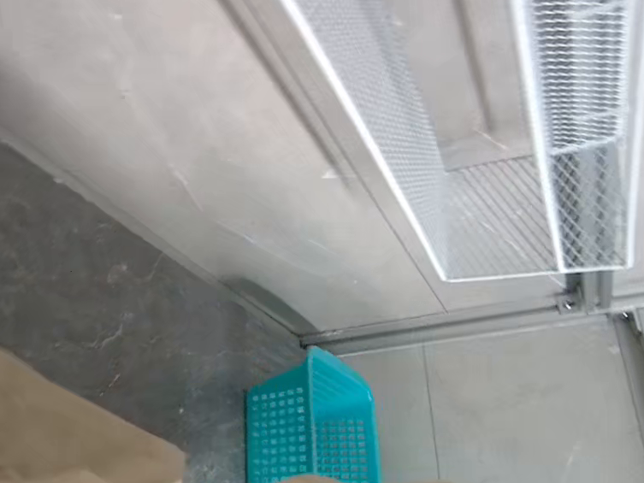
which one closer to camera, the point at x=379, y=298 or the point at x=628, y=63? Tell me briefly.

Closer: the point at x=628, y=63

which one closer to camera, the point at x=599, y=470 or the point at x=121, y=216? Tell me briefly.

Closer: the point at x=121, y=216

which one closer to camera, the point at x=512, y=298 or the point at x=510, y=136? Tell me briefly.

Closer: the point at x=510, y=136

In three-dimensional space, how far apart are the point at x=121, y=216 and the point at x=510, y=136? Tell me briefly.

363 mm or so.

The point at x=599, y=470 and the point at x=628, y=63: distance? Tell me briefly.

Looks like 571 mm.

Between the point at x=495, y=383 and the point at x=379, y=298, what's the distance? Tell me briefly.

Just about 210 mm.

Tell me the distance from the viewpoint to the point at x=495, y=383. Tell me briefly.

916 mm from the camera.

